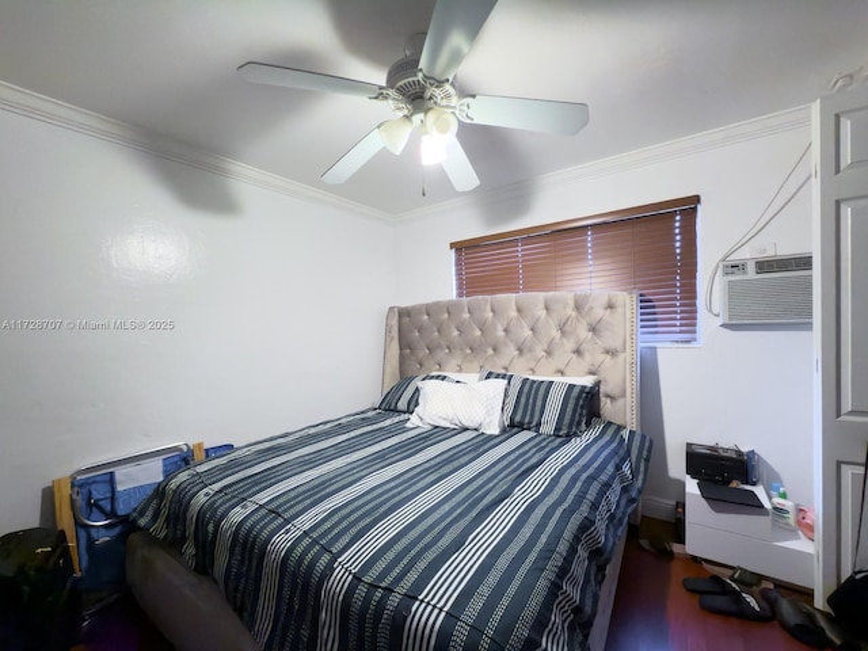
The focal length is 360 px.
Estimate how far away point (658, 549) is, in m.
1.959
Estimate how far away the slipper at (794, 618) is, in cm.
142.4
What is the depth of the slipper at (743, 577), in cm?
168.9
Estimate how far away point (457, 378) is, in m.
2.600
